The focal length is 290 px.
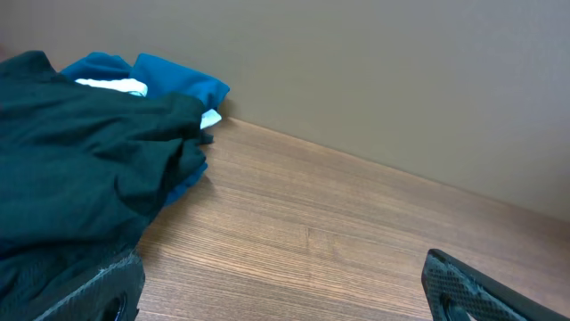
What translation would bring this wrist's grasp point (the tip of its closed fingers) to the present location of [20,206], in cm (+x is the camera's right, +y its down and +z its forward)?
(-17.7, -0.4, 9.7)

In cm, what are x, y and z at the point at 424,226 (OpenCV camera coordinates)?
(23.7, 11.2, 49.2)

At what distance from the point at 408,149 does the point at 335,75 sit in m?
0.240

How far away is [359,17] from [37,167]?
49.6cm

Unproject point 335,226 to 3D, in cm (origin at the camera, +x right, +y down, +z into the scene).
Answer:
(7.0, 9.2, 41.2)

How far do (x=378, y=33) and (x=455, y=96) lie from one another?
0.207 m

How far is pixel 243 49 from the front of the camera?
531 millimetres

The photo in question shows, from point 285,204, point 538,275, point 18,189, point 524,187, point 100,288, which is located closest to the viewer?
point 100,288

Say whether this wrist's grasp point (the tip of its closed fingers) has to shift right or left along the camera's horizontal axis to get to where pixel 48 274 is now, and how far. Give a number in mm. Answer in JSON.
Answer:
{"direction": "left", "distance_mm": 160}

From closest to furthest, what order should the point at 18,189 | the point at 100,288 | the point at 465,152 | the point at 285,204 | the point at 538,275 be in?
the point at 100,288, the point at 18,189, the point at 285,204, the point at 538,275, the point at 465,152

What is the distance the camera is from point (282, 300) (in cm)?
28.4

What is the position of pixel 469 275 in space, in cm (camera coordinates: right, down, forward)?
(4.7, 2.9, 7.3)

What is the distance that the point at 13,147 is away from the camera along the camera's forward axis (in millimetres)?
278

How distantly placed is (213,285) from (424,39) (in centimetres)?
52.3

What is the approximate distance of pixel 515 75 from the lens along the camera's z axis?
54.6 cm

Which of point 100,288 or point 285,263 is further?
point 285,263

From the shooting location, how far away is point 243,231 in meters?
0.345

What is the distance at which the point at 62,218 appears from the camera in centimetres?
20.1

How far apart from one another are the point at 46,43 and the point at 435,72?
28.72 inches

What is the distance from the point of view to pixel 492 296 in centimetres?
6.5

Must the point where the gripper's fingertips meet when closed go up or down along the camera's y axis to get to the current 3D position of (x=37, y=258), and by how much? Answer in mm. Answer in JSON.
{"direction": "down", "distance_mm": 31}

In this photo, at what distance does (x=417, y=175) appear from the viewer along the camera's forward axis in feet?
2.217

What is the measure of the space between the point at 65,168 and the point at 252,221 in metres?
0.201

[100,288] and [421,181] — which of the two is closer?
[100,288]

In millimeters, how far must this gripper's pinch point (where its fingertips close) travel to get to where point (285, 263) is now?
243

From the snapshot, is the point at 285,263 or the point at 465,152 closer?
the point at 285,263

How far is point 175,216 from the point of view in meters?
0.328
